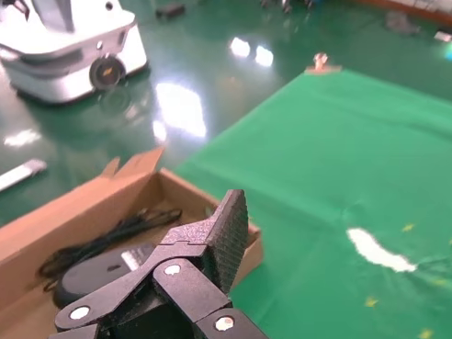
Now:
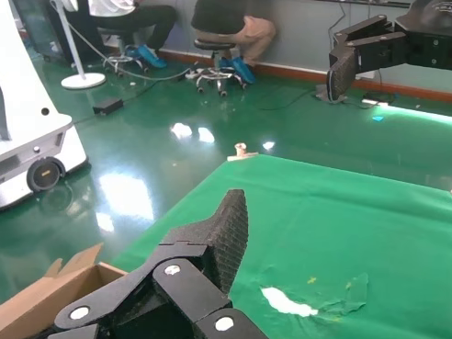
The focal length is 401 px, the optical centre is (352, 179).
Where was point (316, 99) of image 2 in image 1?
[385, 28]
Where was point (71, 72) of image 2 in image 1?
out of view
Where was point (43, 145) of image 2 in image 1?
[106, 42]
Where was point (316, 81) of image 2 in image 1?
[387, 7]
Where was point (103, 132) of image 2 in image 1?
[163, 38]
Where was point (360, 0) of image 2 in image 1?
out of view
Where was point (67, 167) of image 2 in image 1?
[128, 69]
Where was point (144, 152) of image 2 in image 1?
[203, 62]
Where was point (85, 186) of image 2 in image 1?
[144, 91]
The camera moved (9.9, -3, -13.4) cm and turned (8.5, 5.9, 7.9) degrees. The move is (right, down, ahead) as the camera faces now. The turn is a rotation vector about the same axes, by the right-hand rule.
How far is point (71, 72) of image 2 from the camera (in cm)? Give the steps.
In image 1: out of view, so can't triangulate
Depth ~ 363.5 cm
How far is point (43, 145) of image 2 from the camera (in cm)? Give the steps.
In image 1: (106, 42)
Lens distortion: small
Corrected for the turn = (106, 42) rotated by (-8.5, -5.9, -7.9) degrees = (41, 137)
Parallax in y = 137 - 145 = -8 px, too small to triangulate
Depth ~ 206.8 cm
